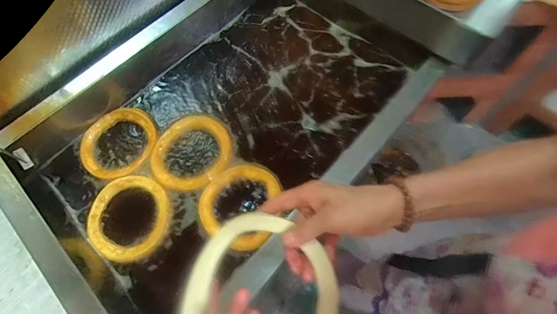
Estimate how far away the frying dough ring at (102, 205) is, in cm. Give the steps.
Edges: (130, 175), (130, 263)
True size ≈ 17.2 cm
Size in the image = 263 - 175 = 88 px
Focal length ≈ 310 px
Distance from the camera = focal length * true size / size in the image = 310 * 17.2 / 88 = 60.6 cm
